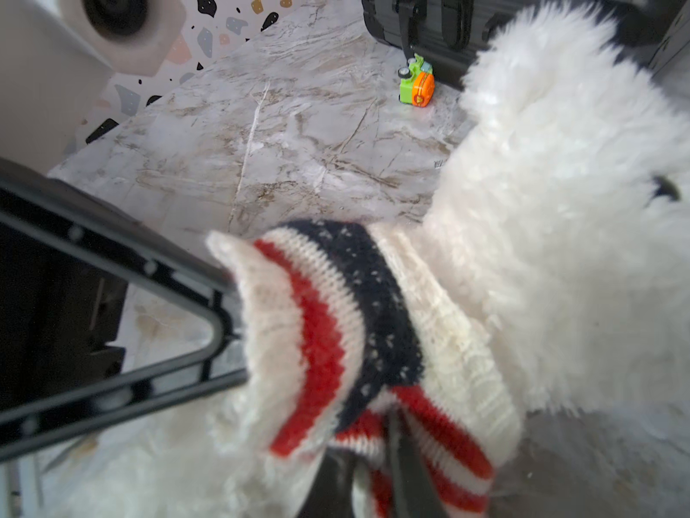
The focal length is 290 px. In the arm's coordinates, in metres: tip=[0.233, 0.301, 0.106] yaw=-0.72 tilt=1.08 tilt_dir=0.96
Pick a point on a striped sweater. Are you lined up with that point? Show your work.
Striped sweater: at (365, 344)
Going straight down, the gripper lands at: (368, 422)
Offset right in the picture ≈ 0.006 m
Offset up in the picture ≈ 0.011 m
Picture right, in the arm's axes = (cos(yaw), sin(yaw)) = (cos(-0.72), sin(-0.72)) = (0.752, -0.659)
Picture up, in the arm's axes = (-sin(yaw), cos(yaw)) = (0.659, 0.752)
Move = offset right × picture right + offset up × picture up = 0.006 × (0.752, -0.659) + 0.011 × (0.659, 0.752) = (0.012, 0.004) m
New position = tip + move = (0.233, 0.301) + (0.012, 0.004) = (0.245, 0.305) m
Length of the move = √(0.012² + 0.004²) = 0.013 m
Lined up (within 0.02 m)? 0.013 < 0.02, so yes
